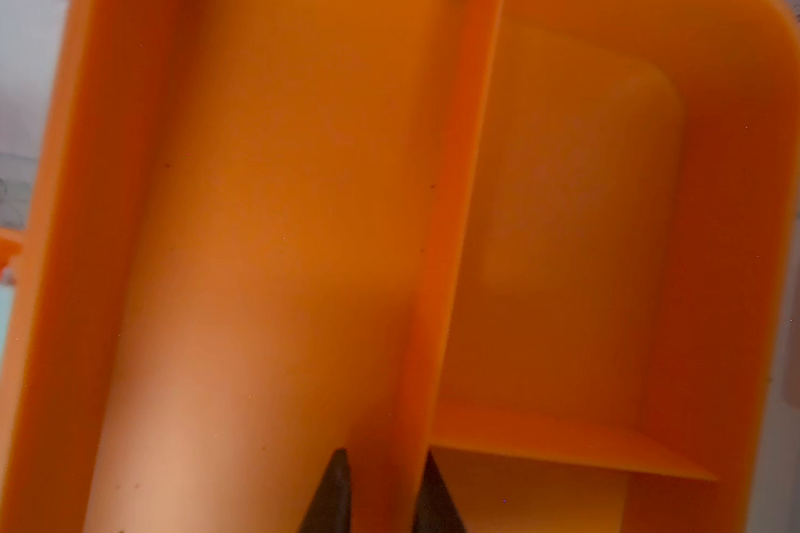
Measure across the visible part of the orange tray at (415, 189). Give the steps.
Real size ≈ 16.8 cm
Edges: (16, 267), (782, 267)
Apparent size = 782 - 16 = 766 px
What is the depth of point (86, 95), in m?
0.07
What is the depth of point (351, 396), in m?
0.10
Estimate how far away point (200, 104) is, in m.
0.10
